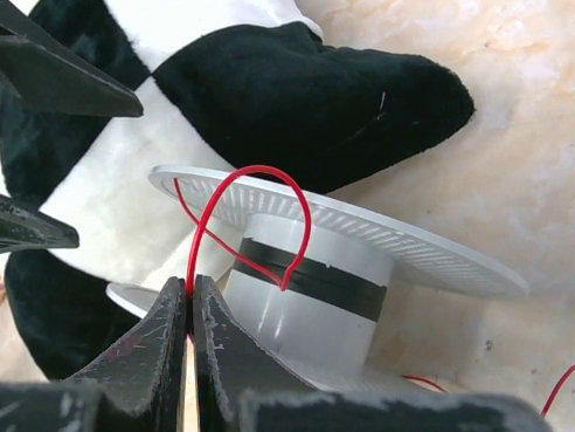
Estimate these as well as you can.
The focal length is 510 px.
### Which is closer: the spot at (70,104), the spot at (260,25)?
spot at (70,104)

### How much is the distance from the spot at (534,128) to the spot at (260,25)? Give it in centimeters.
18.6

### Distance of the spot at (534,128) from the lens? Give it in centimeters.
34.4

